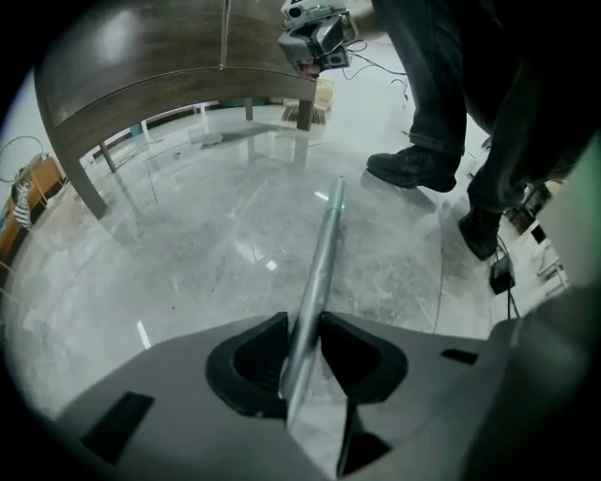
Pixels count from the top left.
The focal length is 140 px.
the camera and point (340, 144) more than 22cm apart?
Yes
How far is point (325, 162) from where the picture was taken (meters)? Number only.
0.315
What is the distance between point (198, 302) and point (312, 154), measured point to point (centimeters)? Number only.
38.3
